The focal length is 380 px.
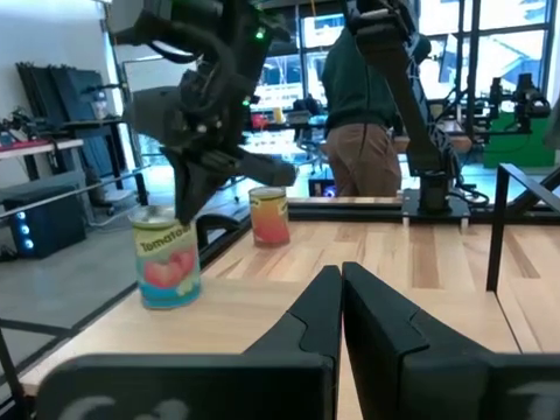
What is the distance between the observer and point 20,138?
3.388 metres

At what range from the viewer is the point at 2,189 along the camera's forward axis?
3.249m

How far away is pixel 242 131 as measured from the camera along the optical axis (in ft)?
1.166

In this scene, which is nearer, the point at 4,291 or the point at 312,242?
the point at 312,242

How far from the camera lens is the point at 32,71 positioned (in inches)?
148.10

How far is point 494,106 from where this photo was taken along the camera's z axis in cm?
210.5

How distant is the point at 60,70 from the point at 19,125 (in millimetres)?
904

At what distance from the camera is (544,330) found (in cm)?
37.5

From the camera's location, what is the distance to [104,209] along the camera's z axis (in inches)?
154.59

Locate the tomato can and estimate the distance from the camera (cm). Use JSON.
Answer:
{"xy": [169, 259], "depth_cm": 39.7}

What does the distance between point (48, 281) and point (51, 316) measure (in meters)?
0.551

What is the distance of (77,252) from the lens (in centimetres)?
313.8

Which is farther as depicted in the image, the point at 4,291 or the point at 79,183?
the point at 79,183

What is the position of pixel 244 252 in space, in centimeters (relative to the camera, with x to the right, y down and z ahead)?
(-6.0, 7.4, 66.0)

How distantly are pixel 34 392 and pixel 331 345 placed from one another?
1.171 feet

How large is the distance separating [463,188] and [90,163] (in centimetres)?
400.3

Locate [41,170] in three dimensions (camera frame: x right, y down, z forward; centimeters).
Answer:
(-229.2, -37.6, 376.9)

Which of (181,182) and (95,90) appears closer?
(181,182)
